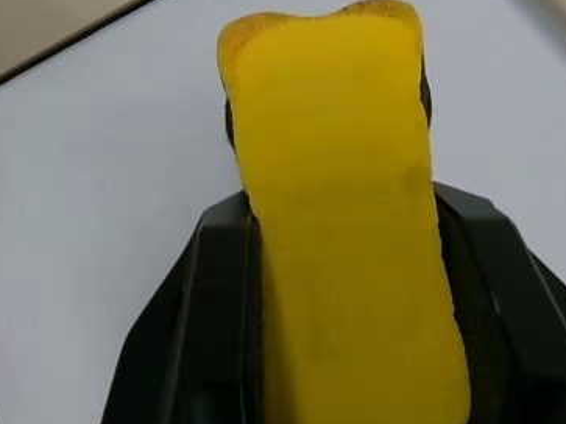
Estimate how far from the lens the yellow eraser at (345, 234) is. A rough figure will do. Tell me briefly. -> The yellow eraser at (345, 234) appears at a camera distance of 80 mm.
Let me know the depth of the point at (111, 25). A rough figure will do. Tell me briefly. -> The camera is separated from the point at (111, 25) by 213 mm.
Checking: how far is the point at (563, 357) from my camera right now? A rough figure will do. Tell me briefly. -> Measured from the camera, the point at (563, 357) is 64 mm away.
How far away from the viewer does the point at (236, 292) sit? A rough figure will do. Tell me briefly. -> In camera coordinates, the point at (236, 292) has a depth of 71 mm.
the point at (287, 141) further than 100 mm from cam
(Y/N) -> N
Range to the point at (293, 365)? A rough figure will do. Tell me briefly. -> The range from the camera to the point at (293, 365) is 77 mm.
